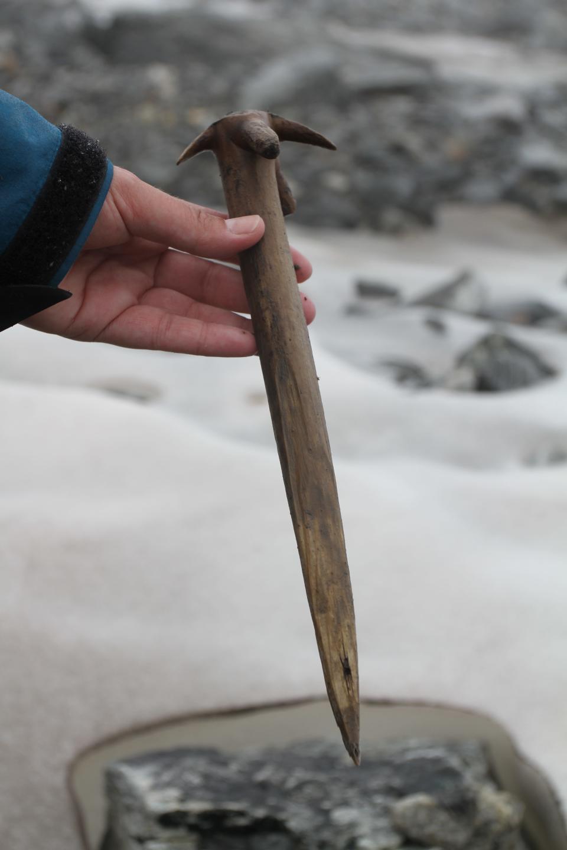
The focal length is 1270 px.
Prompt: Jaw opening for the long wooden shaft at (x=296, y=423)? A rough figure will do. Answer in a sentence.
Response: It's about 3 cm across.

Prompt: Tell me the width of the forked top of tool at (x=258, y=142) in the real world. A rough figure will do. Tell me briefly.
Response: About 9 cm.

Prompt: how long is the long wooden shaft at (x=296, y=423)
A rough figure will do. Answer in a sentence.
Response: It measures roughly 40 cm.

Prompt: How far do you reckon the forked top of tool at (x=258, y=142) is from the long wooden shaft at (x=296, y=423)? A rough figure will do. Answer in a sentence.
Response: The distance is about 19 cm.

